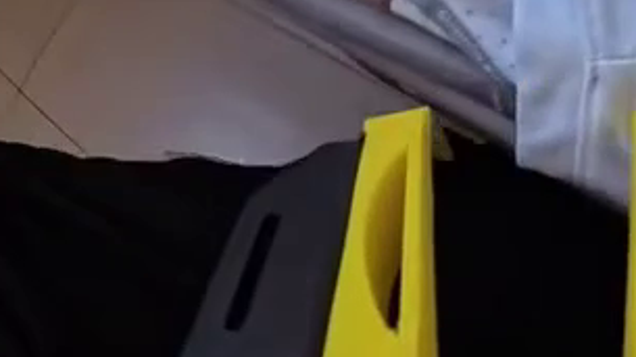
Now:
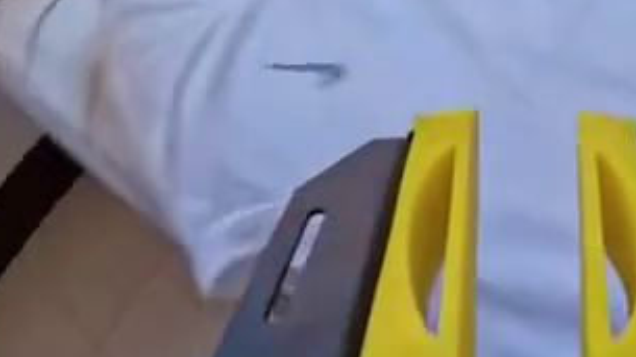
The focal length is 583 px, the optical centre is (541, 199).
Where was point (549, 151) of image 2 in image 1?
out of view
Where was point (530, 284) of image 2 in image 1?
out of view
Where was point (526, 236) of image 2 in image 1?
out of view
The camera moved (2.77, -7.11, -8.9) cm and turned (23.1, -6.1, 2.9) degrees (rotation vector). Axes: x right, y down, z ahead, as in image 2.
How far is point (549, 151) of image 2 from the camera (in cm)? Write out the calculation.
Match in image 1: out of view, so can't triangulate
Estimated depth ≈ 28.2 cm
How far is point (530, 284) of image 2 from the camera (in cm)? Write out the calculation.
Match in image 1: out of view, so can't triangulate
Estimated depth ≈ 26.2 cm
